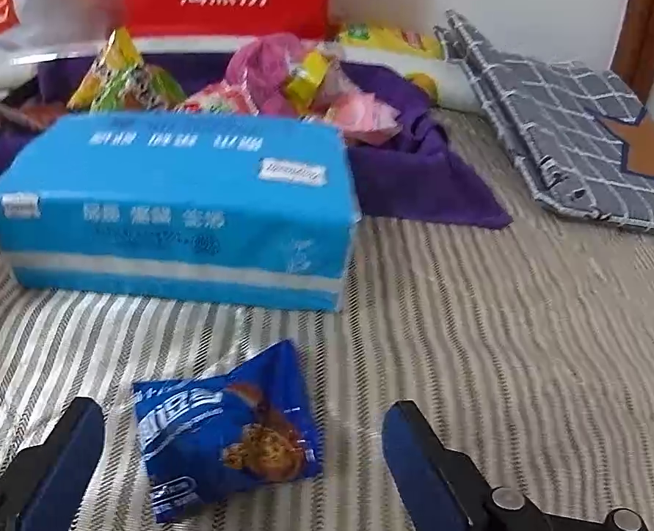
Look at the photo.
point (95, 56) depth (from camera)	37.3 centimetres.
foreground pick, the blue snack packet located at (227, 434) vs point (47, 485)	Point (47, 485).
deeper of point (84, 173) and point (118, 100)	Point (118, 100).
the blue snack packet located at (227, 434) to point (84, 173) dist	11.8 centimetres.
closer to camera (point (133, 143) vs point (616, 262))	Point (133, 143).
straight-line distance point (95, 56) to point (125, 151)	28.9 centimetres.
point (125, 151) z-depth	17.6 centimetres.
